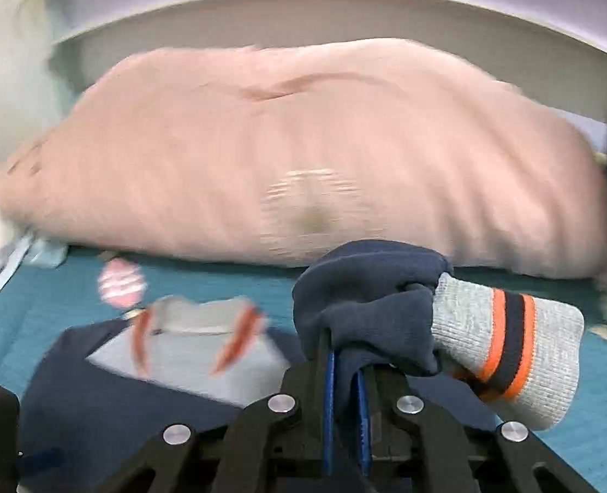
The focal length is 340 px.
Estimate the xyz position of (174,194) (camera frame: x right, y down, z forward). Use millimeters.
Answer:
(-158, -63, 387)

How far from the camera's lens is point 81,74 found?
875mm

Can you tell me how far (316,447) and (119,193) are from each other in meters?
0.43

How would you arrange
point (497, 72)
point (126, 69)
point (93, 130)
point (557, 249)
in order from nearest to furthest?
1. point (557, 249)
2. point (93, 130)
3. point (126, 69)
4. point (497, 72)

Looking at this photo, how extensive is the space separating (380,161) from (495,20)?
28.52 inches

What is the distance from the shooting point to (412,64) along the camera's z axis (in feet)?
1.39

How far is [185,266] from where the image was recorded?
18.78 inches

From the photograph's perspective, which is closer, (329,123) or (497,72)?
(329,123)

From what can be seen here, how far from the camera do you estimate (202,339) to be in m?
0.37

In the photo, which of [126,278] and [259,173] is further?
[126,278]

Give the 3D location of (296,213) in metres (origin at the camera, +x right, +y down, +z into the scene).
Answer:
(-0.008, -0.037, 0.373)

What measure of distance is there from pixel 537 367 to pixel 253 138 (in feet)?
1.22

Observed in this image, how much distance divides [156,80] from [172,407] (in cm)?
49.4

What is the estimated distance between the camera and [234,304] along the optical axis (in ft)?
1.33

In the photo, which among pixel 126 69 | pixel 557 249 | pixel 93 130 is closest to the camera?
pixel 557 249

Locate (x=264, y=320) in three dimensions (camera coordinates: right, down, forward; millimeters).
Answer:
(-45, 83, 378)

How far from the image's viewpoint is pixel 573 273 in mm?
360

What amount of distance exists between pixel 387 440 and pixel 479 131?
0.37 m

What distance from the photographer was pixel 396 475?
0.199 ft

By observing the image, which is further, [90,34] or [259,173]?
[90,34]

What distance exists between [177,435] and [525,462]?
0.08m

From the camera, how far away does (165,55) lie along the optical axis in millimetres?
579

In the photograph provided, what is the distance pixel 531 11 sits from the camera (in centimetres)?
60.0
